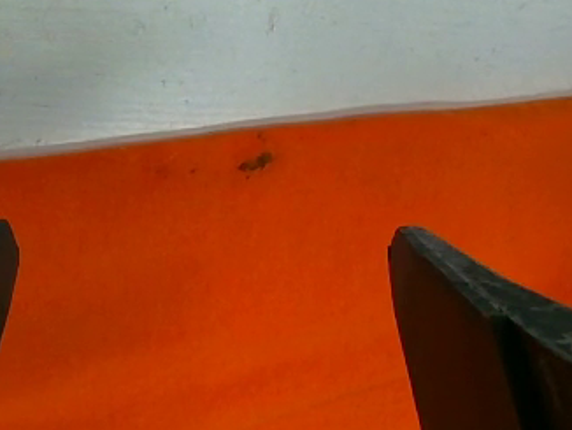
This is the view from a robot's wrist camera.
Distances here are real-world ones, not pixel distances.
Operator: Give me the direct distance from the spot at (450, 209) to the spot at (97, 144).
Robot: 0.144 meters
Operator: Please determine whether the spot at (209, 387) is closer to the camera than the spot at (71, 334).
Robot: No
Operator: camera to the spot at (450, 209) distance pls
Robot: 0.280 meters
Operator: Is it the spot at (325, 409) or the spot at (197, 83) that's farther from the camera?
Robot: The spot at (325, 409)
